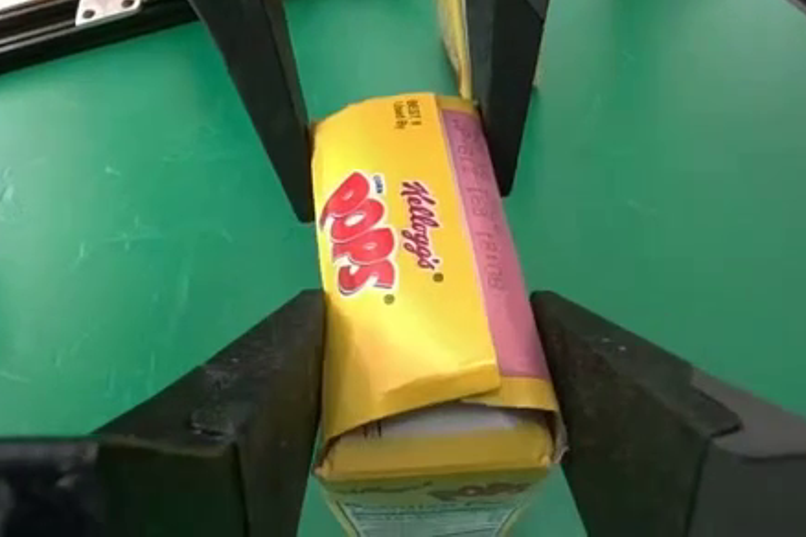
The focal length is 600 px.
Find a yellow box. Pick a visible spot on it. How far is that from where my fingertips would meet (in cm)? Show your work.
Where the fingertips would meet: pixel (430, 316), depth ≈ 11.0 cm
Yellow box: pixel (440, 420), depth ≈ 8.8 cm
Forward = object depth - fingertip depth = 8.8 - 11.0 = -2.2 cm
Right of the fingertips ≈ 0.0 cm
Down from the fingertips ≈ 1.2 cm
Distance = √(forward² + right² + down²) = √((-2.2)² + 0.0² + 1.2²) = 2.5 cm
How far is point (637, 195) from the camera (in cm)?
28.3
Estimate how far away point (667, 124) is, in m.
0.311
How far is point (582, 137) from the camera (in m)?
0.315
